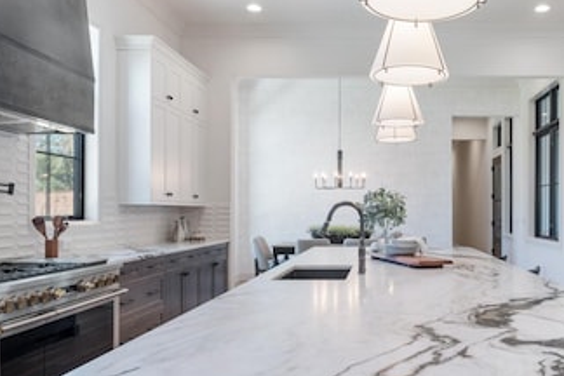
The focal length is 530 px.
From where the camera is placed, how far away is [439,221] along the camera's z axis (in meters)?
9.17

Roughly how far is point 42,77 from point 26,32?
0.24 m

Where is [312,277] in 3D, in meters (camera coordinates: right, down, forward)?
(0.18, 0.50, 2.95)

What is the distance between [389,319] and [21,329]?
78.2 inches

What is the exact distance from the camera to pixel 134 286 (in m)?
3.99

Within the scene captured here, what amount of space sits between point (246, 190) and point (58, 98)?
6.29m

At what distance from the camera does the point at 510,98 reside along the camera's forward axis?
353 inches

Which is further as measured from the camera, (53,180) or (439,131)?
(439,131)

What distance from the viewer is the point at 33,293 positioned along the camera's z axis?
2.82 m

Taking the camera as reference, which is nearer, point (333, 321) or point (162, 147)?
point (333, 321)

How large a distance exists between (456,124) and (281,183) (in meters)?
4.20

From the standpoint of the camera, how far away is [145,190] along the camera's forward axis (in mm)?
4800

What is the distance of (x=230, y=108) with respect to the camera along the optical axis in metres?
6.17

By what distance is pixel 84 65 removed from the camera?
141 inches

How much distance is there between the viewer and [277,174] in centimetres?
981

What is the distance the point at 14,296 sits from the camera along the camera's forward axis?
2.69 m

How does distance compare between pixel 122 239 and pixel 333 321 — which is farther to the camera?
pixel 122 239

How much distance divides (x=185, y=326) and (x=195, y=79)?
4.68 metres

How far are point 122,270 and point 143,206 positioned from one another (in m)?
1.48

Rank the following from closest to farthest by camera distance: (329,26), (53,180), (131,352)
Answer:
(131,352), (53,180), (329,26)

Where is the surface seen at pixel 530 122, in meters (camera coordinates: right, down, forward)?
(3.92, -1.04, 7.86)

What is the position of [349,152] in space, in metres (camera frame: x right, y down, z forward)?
(1.25, -0.64, 9.55)

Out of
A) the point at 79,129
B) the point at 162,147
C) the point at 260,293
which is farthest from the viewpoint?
the point at 162,147
